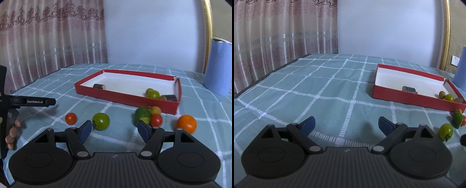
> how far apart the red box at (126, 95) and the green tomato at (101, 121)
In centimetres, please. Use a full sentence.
Measured in 3D, the distance from the red box at (126, 95) to the green tomato at (101, 121) is 9.5 cm.
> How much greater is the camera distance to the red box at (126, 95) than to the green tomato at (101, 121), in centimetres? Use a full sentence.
The distance from the camera to the red box at (126, 95) minus the distance to the green tomato at (101, 121) comes out to 6.5 cm.
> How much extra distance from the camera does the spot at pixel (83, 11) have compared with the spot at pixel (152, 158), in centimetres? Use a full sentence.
Measured from the camera, the spot at pixel (83, 11) sits behind the spot at pixel (152, 158) by 94.0 cm.
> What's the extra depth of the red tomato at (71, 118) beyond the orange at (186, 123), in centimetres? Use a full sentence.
Along the optical axis, the red tomato at (71, 118) is offset behind the orange at (186, 123) by 5.2 cm.
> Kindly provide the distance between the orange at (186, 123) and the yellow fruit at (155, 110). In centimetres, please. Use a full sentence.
The straight-line distance between the orange at (186, 123) and the yellow fruit at (155, 110) is 7.1 cm.
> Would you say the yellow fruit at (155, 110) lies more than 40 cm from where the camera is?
No
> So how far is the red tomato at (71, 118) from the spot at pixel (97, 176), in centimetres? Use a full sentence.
A string stretched from the red tomato at (71, 118) to the spot at pixel (97, 176) would measure 18.8 cm.
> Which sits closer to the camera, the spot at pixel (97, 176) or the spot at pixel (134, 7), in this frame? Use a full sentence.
Between the spot at pixel (97, 176) and the spot at pixel (134, 7), the one closer to the camera is the spot at pixel (97, 176).
